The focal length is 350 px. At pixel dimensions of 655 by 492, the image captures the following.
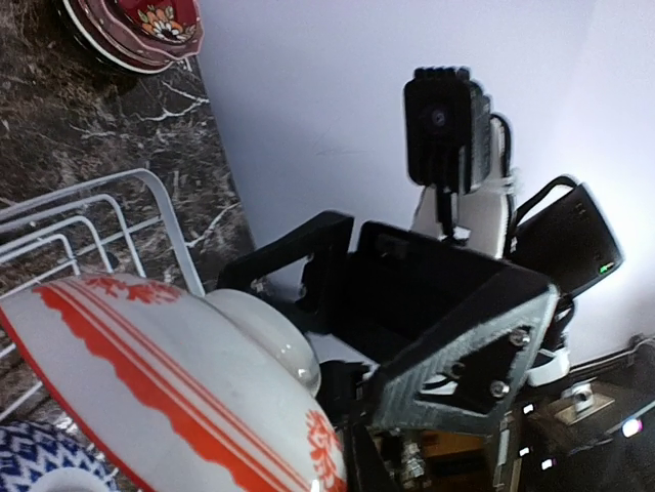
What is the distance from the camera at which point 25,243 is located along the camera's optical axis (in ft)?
0.645

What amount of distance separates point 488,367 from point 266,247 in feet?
0.347

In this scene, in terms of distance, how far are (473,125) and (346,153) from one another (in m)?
0.454

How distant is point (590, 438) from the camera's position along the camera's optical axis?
0.462m

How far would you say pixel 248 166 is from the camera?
23.92 inches

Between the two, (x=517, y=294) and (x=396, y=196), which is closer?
(x=517, y=294)

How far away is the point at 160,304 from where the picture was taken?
64 mm

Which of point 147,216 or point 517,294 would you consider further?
point 147,216

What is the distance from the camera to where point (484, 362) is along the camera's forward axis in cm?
11.3

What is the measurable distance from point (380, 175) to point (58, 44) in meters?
0.493

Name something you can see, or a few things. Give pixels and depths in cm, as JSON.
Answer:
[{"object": "bowl", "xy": [153, 379], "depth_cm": 4.7}]

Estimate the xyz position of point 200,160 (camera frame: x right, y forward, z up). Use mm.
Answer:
(-164, 458, 120)

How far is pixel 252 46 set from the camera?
1.772 feet

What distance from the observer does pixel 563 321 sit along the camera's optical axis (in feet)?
0.709

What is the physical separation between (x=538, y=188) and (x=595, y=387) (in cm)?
48.8

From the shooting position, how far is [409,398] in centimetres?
8.0

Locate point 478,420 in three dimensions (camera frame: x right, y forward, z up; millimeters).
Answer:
(57, 107, -62)

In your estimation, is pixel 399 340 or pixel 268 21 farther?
pixel 268 21
